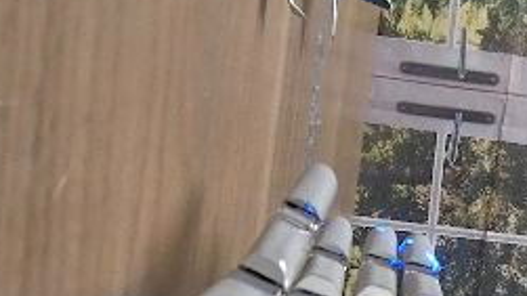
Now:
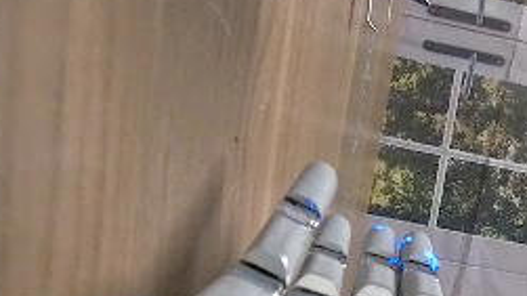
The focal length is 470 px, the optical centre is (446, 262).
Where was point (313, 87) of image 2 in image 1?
[157, 63]
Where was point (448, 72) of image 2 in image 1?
[428, 136]
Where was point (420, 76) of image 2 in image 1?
[397, 143]
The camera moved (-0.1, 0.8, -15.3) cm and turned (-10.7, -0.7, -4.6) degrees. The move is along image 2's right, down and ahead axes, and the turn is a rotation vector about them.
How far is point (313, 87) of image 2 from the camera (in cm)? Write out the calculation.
Same point in image 1: (157, 63)
Lens distortion: small, but non-square pixels can throw off triangulation
Depth ≈ 28.7 cm
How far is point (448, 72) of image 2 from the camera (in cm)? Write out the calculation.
Same point in image 1: (428, 136)
Lens distortion: small, but non-square pixels can throw off triangulation
Depth ≈ 71.8 cm
